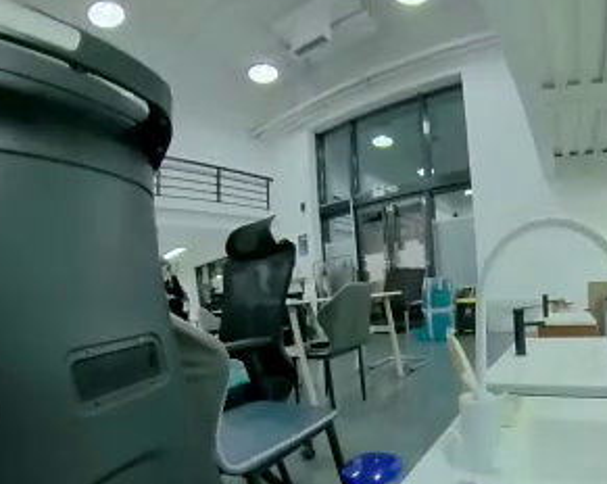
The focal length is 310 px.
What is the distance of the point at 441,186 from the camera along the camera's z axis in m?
4.940

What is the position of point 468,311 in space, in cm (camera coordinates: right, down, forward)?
(223.3, 90.3, 390.7)

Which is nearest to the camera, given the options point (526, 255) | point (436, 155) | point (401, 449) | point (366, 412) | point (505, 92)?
point (401, 449)

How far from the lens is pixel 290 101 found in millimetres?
6856

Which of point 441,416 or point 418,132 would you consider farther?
point 418,132

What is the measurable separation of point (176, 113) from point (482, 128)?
5164mm

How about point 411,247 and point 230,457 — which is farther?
point 411,247

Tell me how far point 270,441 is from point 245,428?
0.417ft

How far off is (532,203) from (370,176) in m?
3.019

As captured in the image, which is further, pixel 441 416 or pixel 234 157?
pixel 234 157

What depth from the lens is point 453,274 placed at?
462.4 cm

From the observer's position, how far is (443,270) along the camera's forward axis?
4755 millimetres

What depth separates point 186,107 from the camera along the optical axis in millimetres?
6260

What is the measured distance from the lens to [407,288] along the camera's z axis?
2.793 m

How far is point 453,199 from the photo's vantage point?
189.75 inches

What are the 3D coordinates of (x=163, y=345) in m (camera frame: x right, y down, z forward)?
(-0.186, 0.121, 0.414)

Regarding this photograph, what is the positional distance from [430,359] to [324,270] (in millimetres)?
3604

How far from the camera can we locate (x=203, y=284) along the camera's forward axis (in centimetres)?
593.4

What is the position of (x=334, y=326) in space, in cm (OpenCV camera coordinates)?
(15.7, 46.0, 174.0)

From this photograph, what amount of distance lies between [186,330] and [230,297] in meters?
0.995

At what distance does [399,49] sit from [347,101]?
1.363 meters

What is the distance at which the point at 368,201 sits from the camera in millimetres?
5913

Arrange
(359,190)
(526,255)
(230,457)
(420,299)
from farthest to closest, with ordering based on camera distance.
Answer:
1. (359,190)
2. (526,255)
3. (420,299)
4. (230,457)
